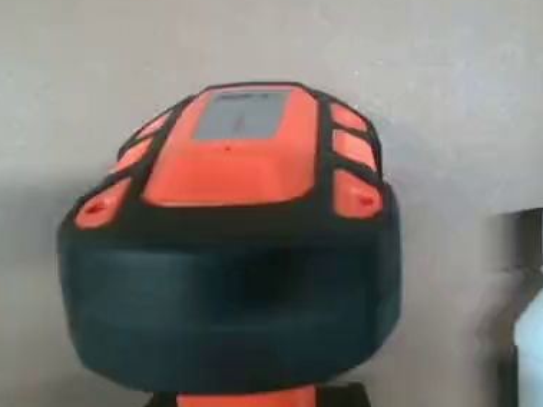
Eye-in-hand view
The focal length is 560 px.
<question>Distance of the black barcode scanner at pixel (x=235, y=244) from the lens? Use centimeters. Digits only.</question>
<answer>7.7</answer>
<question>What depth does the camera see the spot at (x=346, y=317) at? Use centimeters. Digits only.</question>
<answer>7.9</answer>
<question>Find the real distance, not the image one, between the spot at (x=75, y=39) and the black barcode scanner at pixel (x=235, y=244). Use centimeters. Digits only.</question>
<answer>13.7</answer>
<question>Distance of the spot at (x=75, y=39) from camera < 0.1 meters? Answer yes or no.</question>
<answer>No</answer>
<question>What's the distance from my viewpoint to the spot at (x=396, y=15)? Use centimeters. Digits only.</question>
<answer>17.8</answer>
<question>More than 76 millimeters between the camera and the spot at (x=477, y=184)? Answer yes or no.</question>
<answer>Yes</answer>
